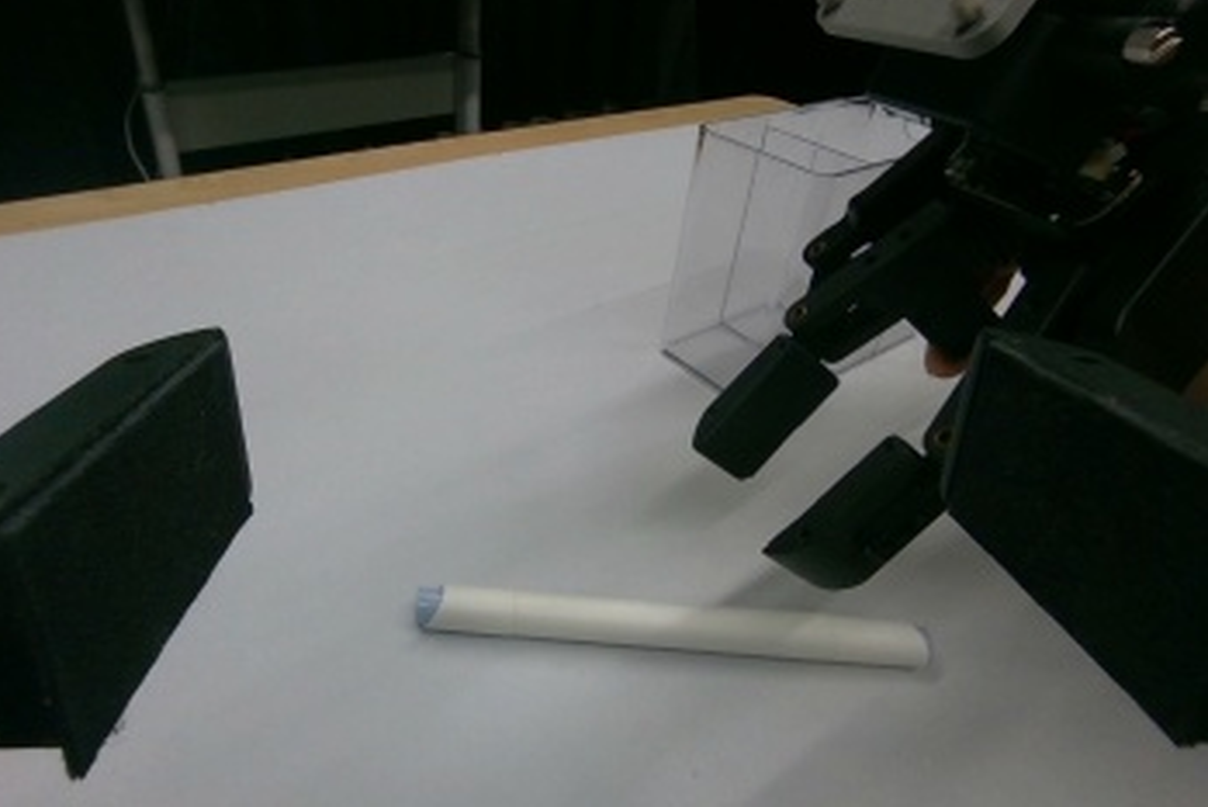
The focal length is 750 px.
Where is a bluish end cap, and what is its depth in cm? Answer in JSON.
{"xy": [427, 593], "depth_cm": 21.9}
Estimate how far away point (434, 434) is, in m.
0.294
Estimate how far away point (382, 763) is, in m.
0.189
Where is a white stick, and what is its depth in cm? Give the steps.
Location: (749, 632)
Endpoints: (416, 605), (930, 646)
Span in pixels = sqrt((930 - 416)**2 + (646 - 605)**2) = 516 px
Physical span ~ 14.8 cm
Distance = focal length * physical span / span in pixels = 750 * 14.8 / 516 = 21.5 cm
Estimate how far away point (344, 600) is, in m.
0.228
